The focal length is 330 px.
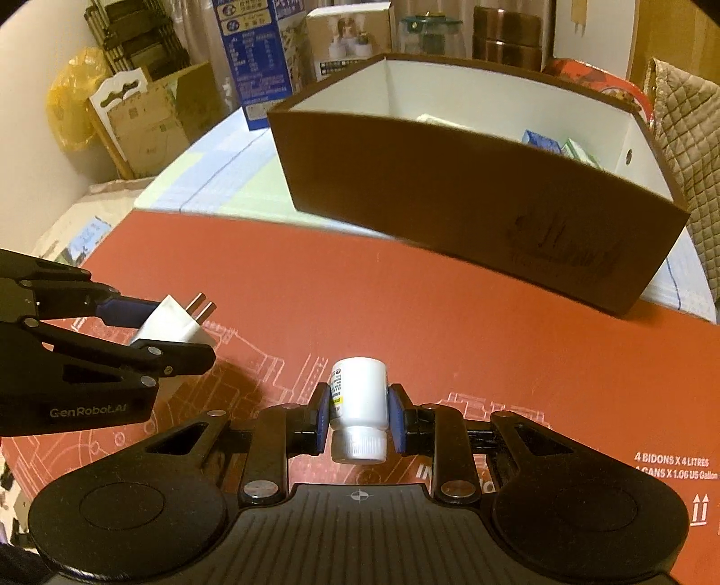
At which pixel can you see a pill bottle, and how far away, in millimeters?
[359,407], 127 millimeters

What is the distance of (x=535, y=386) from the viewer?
0.684 feet

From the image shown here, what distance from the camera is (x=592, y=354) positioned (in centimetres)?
21.3

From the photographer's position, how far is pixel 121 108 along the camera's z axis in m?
0.866

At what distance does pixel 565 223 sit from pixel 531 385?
0.379 feet

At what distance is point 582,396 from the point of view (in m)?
0.196

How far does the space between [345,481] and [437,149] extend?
0.736 feet

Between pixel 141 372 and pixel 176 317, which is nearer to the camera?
pixel 141 372

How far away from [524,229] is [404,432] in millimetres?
190

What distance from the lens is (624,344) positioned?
21.2 cm

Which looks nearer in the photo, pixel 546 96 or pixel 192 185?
pixel 546 96

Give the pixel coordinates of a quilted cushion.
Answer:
[689,149]

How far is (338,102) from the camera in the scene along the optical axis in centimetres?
32.8

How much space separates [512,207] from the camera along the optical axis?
213mm

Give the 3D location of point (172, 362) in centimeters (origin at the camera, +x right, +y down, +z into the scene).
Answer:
(-8.8, 2.4, 14.1)

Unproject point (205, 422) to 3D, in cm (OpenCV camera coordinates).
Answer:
(-4.2, 3.0, 8.2)

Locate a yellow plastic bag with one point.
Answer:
[72, 104]

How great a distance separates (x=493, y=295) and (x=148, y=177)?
1367 millimetres

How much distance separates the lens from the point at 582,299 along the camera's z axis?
0.796 feet

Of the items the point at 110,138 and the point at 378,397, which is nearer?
the point at 378,397
